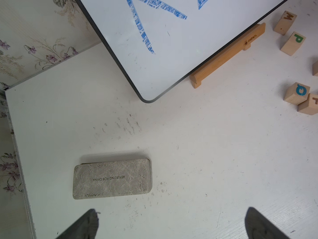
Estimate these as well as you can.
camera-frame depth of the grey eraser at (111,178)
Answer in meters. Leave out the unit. 0.305
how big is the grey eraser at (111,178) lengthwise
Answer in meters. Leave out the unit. 0.166
